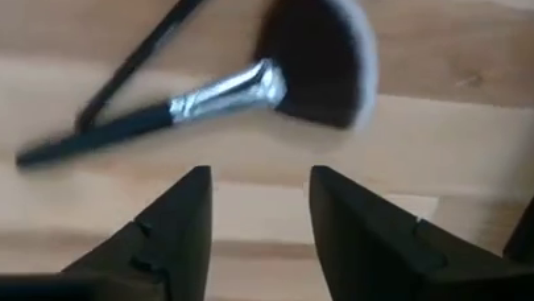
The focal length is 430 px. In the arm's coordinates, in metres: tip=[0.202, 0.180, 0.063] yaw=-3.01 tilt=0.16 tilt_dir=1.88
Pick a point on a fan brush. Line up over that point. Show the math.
Fan brush: at (191, 108)
Going straight down, the gripper lands at: (247, 70)
Offset right in the image ~ -0.022 m
Offset up in the image ~ -0.015 m
Image right, in the arm's axes = (cos(yaw), sin(yaw)) = (cos(-3.01), sin(-3.01)) = (-0.991, -0.131)
Image up, in the arm's axes = (-sin(yaw), cos(yaw)) = (0.131, -0.991)
Move = offset right * image right + offset up * image up = -0.022 * (-0.991, -0.131) + (-0.015) * (0.131, -0.991) = (0.020, 0.018) m
New position = tip + move = (0.202, 0.180) + (0.020, 0.018) = (0.222, 0.198) m
Distance to move = sqrt(0.020**2 + 0.018**2) = 0.027 m
Already lined up (within 0.02 m)? 0.027 >= 0.02, so no
